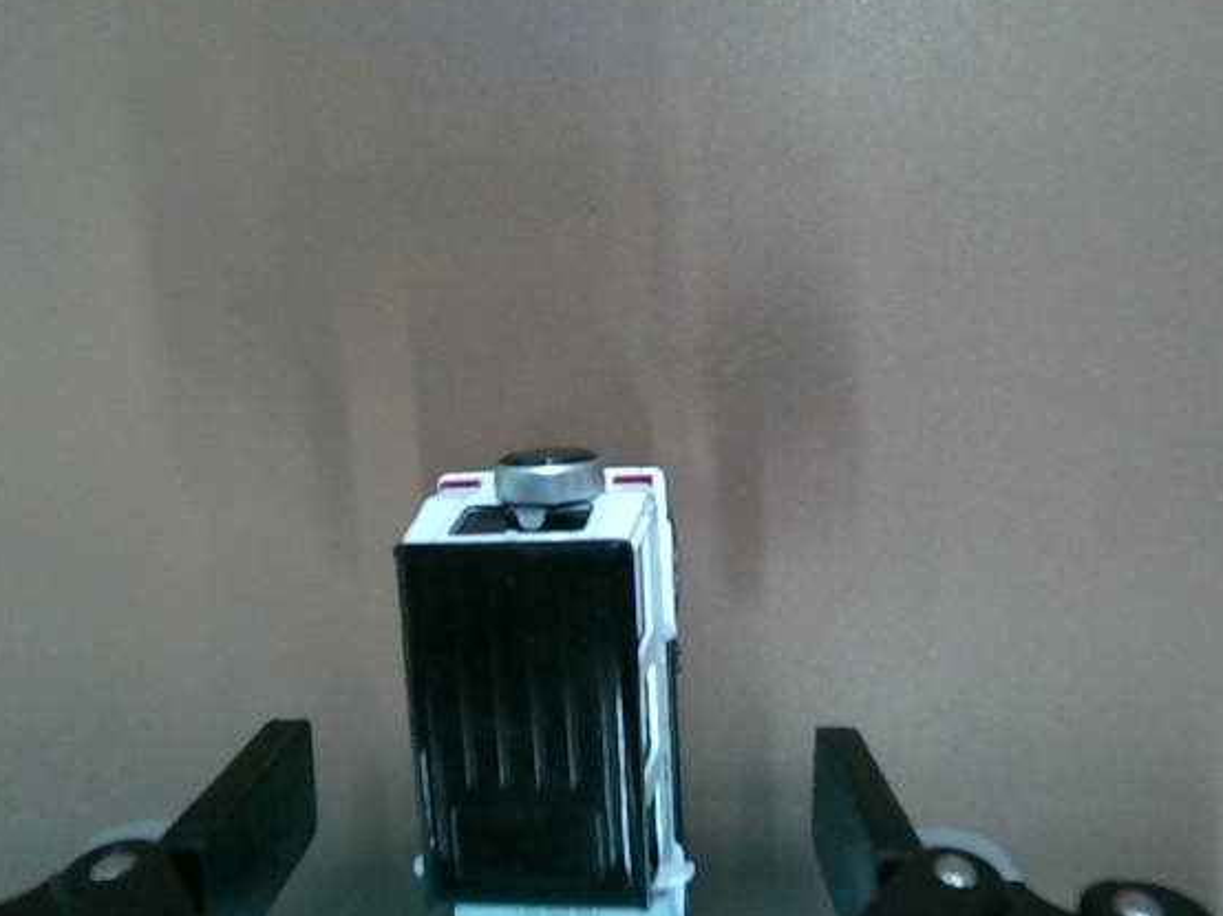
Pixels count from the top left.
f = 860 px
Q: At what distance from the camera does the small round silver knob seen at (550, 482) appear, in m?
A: 0.143 meters.
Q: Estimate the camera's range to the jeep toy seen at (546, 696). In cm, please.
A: The camera is 13.5 centimeters from the jeep toy seen at (546, 696).
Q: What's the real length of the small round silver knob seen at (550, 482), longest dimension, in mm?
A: I'd put the small round silver knob seen at (550, 482) at 18 millimeters.
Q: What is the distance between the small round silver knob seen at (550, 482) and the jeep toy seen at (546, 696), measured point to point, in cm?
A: Roughly 3.4 centimeters in a straight line.
